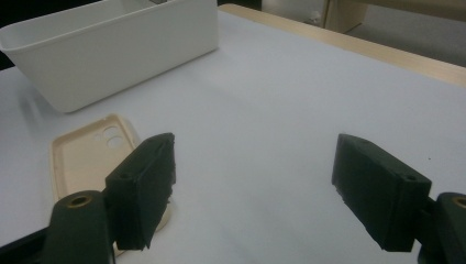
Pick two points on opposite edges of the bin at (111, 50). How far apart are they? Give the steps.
Real size ≈ 25.7 cm
Opposite edges: (23, 72), (217, 21)
Apparent size = sqrt((217 - 23)^2 + (72 - 21)^2) = 201 px
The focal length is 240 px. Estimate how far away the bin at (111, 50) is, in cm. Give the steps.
Distance = focal length * real size / apparent size = 240 * 25.7 / 201 = 30.7 cm
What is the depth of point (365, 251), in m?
0.168
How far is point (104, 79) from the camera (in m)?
0.312
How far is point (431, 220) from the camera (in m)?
0.061
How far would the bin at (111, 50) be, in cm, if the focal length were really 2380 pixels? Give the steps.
Distance = focal length * real size / apparent size = 2380 * 25.7 / 201 = 304.3 cm
